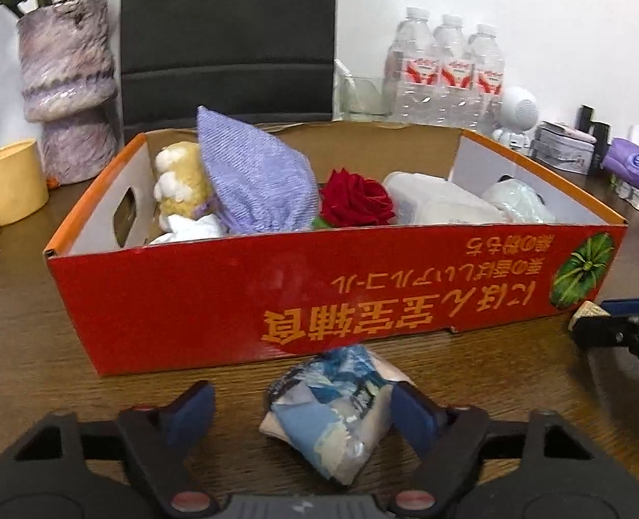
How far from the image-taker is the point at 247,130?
10.19 inches

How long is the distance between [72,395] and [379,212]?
0.690ft

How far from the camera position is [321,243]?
147mm

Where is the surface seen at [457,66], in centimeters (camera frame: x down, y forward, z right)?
(-29.8, 50.5, 21.0)

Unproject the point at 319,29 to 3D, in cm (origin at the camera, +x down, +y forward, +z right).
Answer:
(-27.1, 39.1, 0.3)

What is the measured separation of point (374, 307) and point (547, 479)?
0.123 m

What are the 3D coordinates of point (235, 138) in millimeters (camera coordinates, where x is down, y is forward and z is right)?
(-82, 246, -56)

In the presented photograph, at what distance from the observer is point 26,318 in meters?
0.198

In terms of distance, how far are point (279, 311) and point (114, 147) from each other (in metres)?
0.431

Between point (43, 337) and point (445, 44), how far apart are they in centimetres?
61.1

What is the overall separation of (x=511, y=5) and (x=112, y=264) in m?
0.725

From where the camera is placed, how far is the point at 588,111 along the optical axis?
2.020 feet

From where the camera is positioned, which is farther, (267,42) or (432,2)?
(432,2)

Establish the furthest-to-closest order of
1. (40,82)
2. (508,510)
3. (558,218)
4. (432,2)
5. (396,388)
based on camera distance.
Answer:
1. (432,2)
2. (40,82)
3. (558,218)
4. (396,388)
5. (508,510)

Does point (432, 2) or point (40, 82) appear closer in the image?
point (40, 82)

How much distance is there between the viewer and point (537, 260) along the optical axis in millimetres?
186

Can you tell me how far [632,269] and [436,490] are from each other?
38.4cm

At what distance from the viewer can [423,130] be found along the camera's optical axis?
14.81 inches

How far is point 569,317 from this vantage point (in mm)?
222

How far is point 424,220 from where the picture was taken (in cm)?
23.4

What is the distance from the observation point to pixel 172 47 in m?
0.370

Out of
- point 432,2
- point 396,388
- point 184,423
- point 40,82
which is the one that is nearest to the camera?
point 184,423

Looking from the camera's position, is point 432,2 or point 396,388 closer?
point 396,388
